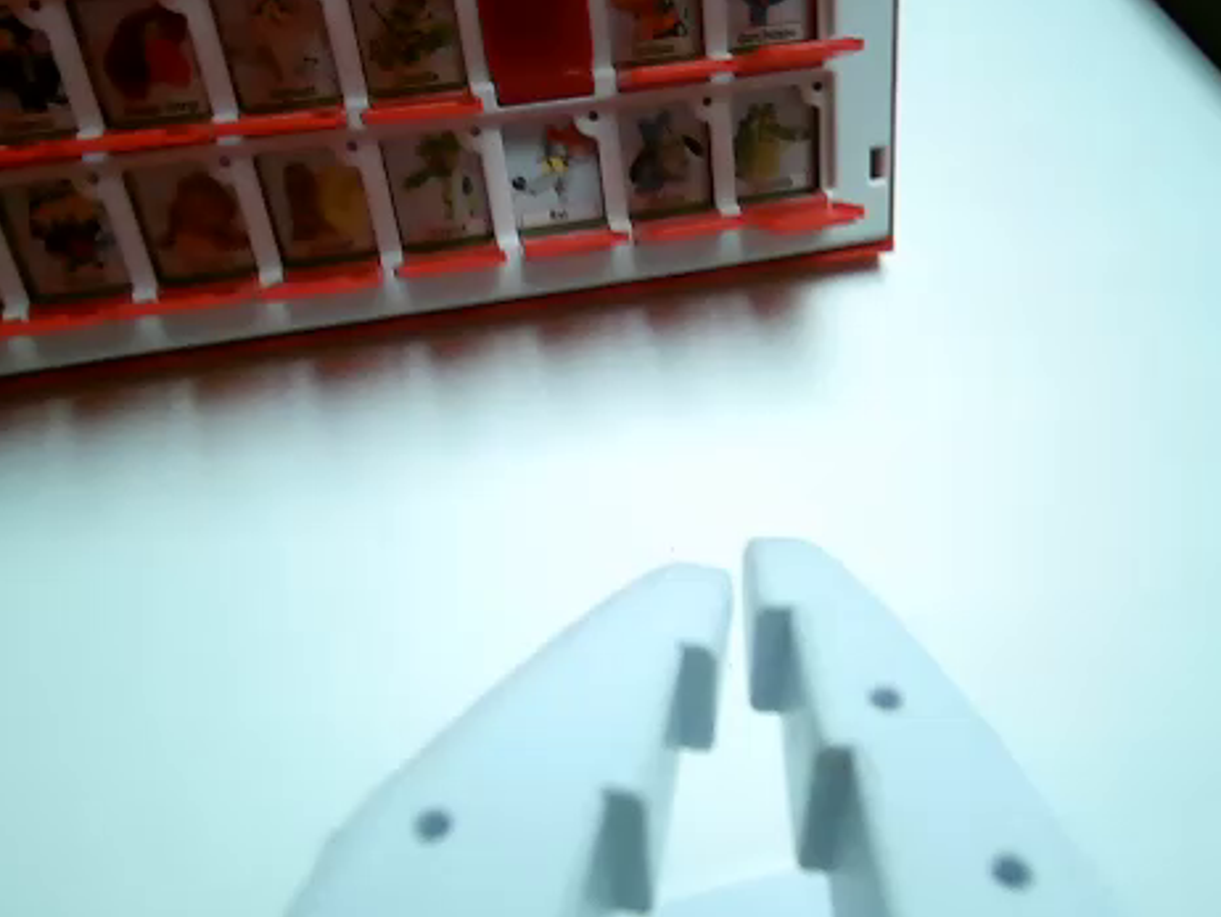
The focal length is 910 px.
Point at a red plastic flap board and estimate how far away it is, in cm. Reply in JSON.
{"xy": [535, 3], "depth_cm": 22.8}
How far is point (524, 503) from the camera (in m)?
0.238
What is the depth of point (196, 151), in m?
0.226
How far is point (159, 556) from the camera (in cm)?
22.6
